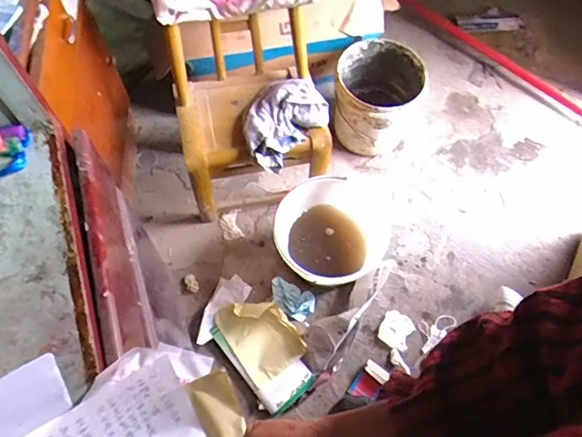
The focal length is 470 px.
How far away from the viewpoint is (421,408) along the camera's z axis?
1.191 ft

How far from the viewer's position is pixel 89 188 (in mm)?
613

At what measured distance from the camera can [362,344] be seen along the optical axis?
4.006 ft

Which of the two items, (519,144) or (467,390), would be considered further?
(519,144)

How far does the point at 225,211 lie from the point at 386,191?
47.4cm

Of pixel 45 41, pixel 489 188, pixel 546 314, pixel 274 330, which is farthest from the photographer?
pixel 489 188

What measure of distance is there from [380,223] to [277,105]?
0.45 m

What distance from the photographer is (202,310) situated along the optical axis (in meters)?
1.25

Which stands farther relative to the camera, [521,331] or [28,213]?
[28,213]

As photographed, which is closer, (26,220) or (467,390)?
(467,390)

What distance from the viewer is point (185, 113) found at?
1.15 m

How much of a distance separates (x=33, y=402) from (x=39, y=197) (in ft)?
0.79

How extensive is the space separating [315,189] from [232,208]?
0.26 m

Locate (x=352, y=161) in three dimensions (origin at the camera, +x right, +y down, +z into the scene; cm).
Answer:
(18.9, -17.5, 143.6)

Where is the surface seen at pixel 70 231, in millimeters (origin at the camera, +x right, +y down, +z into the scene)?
(-264, 16, 561)

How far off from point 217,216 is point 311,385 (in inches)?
20.79

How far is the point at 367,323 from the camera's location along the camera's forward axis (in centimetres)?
124.4

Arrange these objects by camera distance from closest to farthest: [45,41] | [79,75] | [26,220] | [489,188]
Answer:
[26,220]
[45,41]
[79,75]
[489,188]

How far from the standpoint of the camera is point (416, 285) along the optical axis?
4.241ft

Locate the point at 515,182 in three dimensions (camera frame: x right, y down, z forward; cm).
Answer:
(72.8, -11.5, 150.2)

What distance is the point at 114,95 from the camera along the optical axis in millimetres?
1228

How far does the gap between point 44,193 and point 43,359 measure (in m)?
0.21

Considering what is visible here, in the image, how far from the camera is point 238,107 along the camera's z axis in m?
1.18
